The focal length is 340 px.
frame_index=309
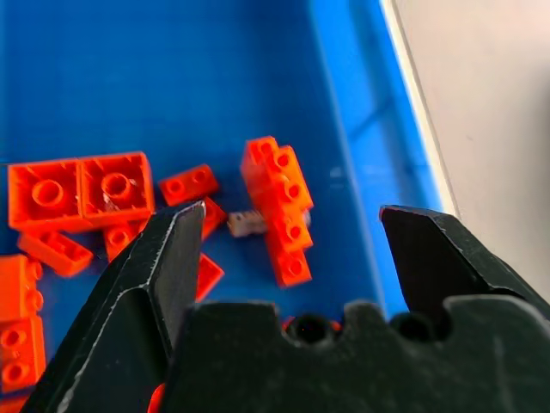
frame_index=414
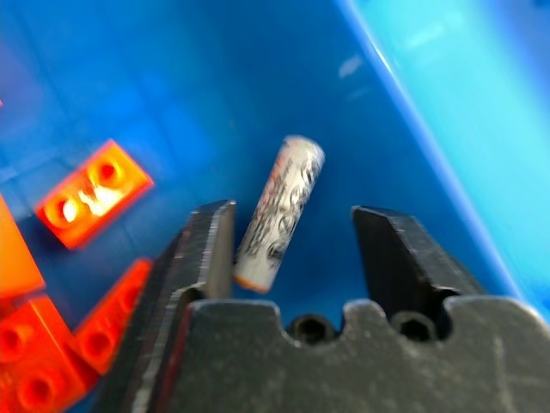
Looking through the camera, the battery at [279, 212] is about 0.112 meters away.
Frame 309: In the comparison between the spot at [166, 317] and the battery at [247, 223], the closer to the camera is the spot at [166, 317].
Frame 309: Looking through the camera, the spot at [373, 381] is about 0.045 meters away.
